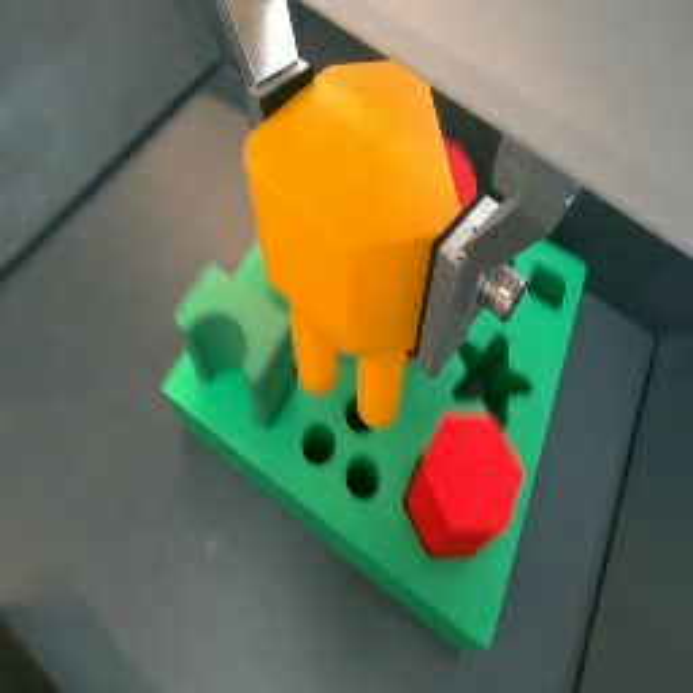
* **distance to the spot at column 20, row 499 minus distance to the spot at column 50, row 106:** -88 mm
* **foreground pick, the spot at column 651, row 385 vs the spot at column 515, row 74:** The spot at column 515, row 74
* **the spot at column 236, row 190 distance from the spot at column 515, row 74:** 377 mm
